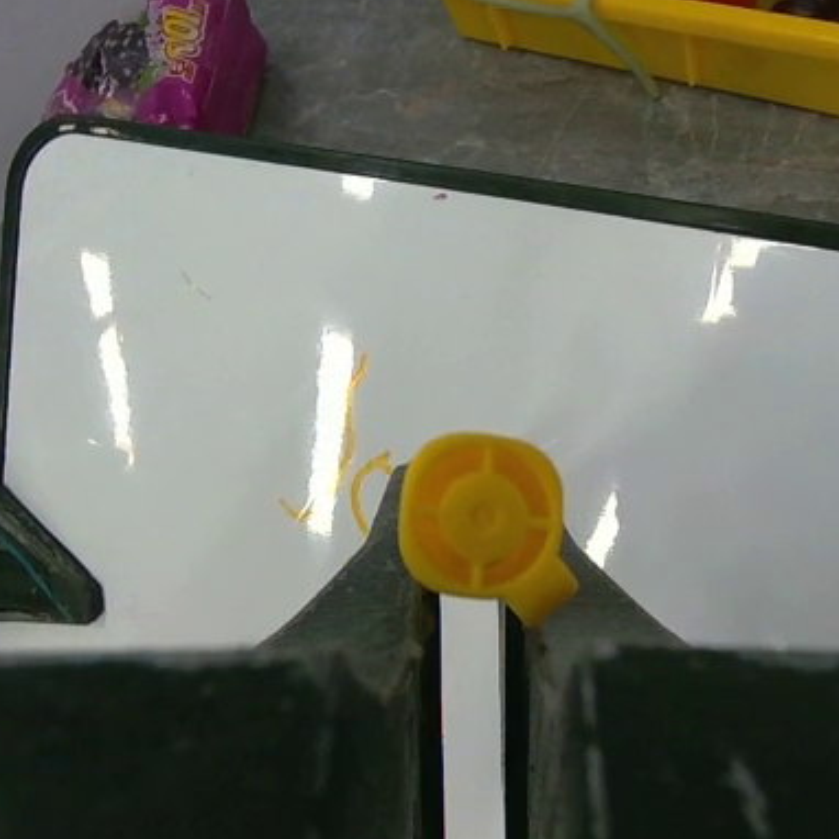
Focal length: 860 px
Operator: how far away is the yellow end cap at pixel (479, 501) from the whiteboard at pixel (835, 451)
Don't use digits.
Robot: Thirteen centimetres.
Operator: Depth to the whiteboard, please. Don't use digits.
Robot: Nineteen centimetres.
